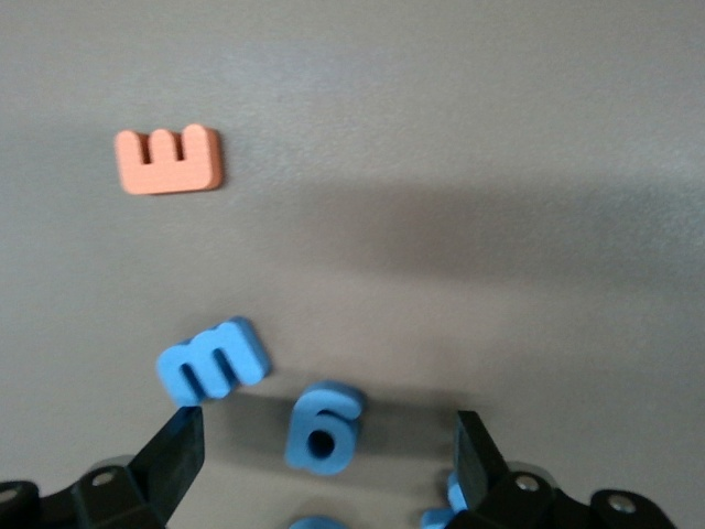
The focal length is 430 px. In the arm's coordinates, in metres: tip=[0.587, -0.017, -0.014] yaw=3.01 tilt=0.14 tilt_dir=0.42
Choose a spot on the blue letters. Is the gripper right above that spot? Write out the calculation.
Blue letters: pixel (323, 425)
Spot straight below the gripper: (329, 430)
Gap right in the image ≈ 0.002 m
Gap up in the image ≈ 0.010 m
Image right, in the arm's axes = (cos(yaw), sin(yaw)) = (cos(3.01), sin(3.01)) = (-0.991, 0.131)
Image up, in the arm's axes = (-sin(yaw), cos(yaw)) = (-0.131, -0.991)
Move = gap right * image right + gap up * image up = 0.002 * (-0.991, 0.131) + 0.010 * (-0.131, -0.991) = (-0.003, -0.010) m
New position = tip + move = (0.587, -0.017) + (-0.003, -0.010) = (0.584, -0.027) m
Distance to move = sqrt((-0.003)^2 + (-0.010)^2) = 0.010 m
Lined up (within 0.02 m)? 0.010 < 0.02, so yes
